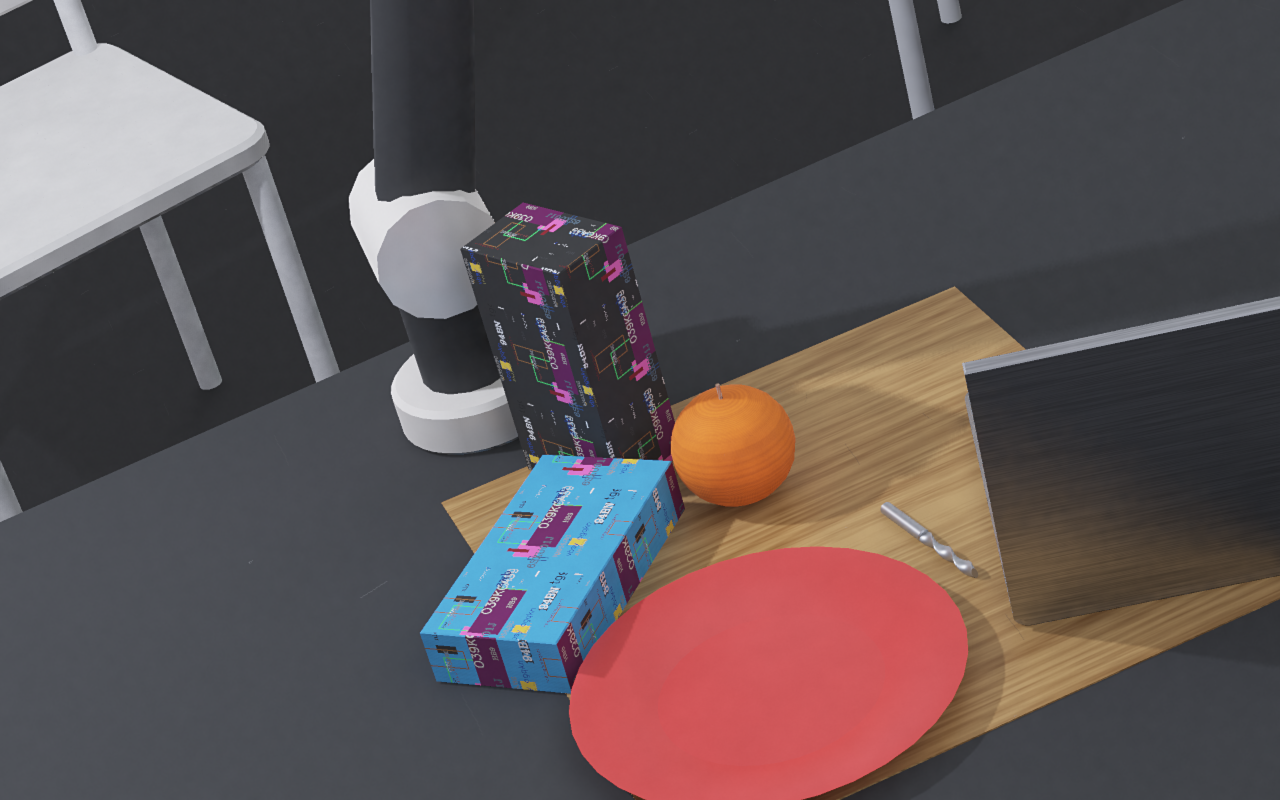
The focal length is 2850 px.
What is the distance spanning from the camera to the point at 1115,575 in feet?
5.100

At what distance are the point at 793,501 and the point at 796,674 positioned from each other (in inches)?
6.78

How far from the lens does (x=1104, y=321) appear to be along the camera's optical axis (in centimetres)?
182.1

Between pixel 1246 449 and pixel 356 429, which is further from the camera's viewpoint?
pixel 356 429

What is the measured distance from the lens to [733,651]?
5.311ft

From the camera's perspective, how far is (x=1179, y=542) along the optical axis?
1.538 m

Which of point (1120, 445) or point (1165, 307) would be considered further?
point (1165, 307)

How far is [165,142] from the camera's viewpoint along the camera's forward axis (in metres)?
2.975

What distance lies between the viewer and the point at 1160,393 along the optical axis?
1445 mm

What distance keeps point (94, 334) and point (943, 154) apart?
72.57 inches

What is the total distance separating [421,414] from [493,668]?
268 millimetres

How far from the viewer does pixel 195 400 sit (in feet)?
11.312

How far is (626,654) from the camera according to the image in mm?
1626

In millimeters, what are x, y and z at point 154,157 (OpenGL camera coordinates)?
(-502, 251, -2951)

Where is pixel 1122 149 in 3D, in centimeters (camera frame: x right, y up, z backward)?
(33.8, 17.5, -199.7)

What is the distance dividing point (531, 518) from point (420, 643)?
0.100 metres

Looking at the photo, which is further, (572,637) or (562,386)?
(562,386)
